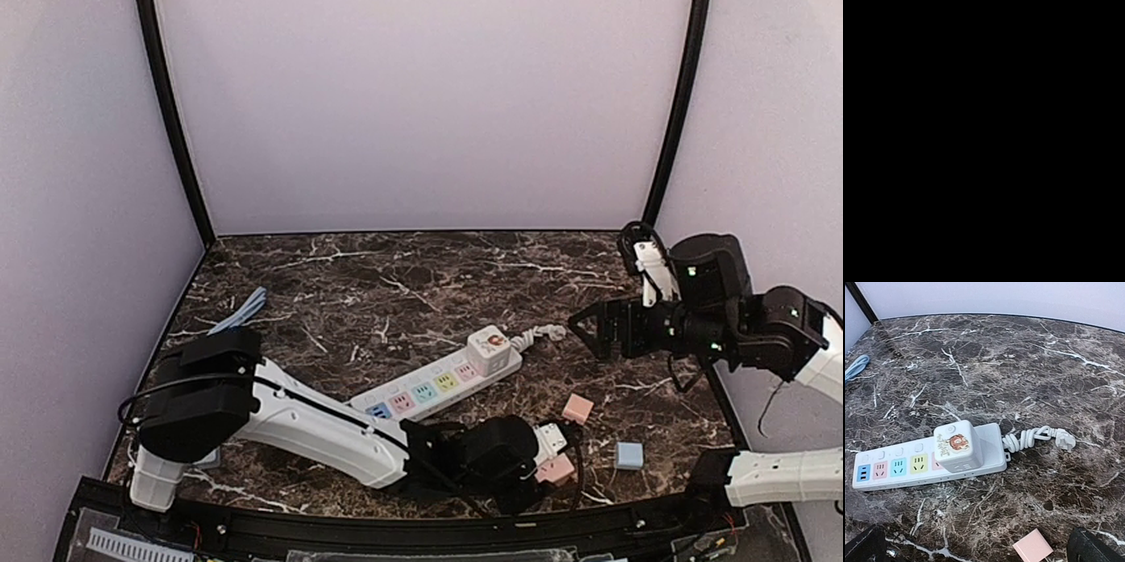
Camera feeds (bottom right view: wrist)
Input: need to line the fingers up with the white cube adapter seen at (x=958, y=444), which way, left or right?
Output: left
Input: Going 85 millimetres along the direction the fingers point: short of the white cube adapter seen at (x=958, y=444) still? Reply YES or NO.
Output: YES
